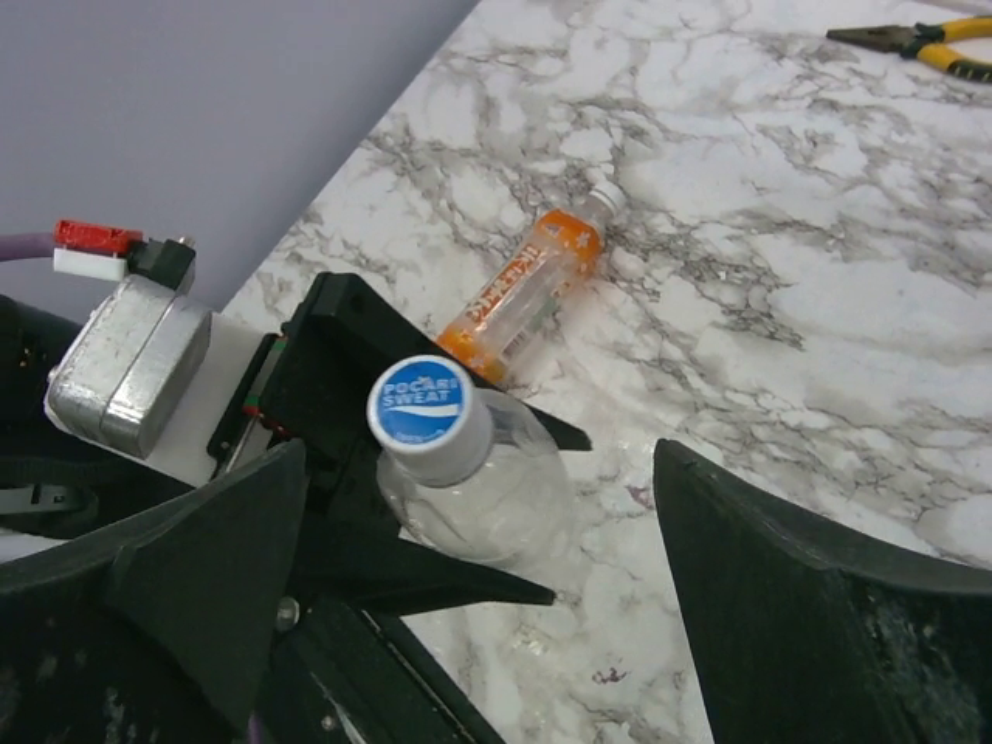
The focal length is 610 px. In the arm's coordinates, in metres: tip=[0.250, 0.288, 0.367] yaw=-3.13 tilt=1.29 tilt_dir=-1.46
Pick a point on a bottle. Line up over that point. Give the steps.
Bottle: at (473, 479)
Going straight down, the gripper lands at: (561, 510)
Error right in the image ~ -0.016 m
Error up in the image ~ 0.003 m
Image right, in the arm's axes = (cos(yaw), sin(yaw)) = (cos(-3.13), sin(-3.13)) = (-1.000, -0.012)
Image up, in the arm's axes = (-sin(yaw), cos(yaw)) = (0.012, -1.000)
Move = error right * image right + error up * image up = -0.016 * (-1.000, -0.012) + 0.003 * (0.012, -1.000) = (0.016, -0.003) m
Target = tip + move = (0.250, 0.288) + (0.016, -0.003) = (0.266, 0.285) m
Length of the move = sqrt(0.016**2 + (-0.003)**2) = 0.016 m
Lined up before the move (within 0.02 m)? 0.016 < 0.02, so yes
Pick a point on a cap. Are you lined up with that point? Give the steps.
Cap: at (428, 414)
Going straight down, the gripper lands at: (561, 510)
Error right in the image ~ -0.015 m
Error up in the image ~ 0.014 m
Image right, in the arm's axes = (cos(yaw), sin(yaw)) = (cos(-3.13), sin(-3.13)) = (-1.000, -0.012)
Image up, in the arm's axes = (-sin(yaw), cos(yaw)) = (0.012, -1.000)
Move = error right * image right + error up * image up = -0.015 * (-1.000, -0.012) + 0.014 * (0.012, -1.000) = (0.015, -0.014) m
Target = tip + move = (0.250, 0.288) + (0.015, -0.014) = (0.265, 0.274) m
Length of the move = sqrt(0.015**2 + (-0.014)**2) = 0.021 m
Lined up (within 0.02 m)? 0.021 >= 0.02, so no
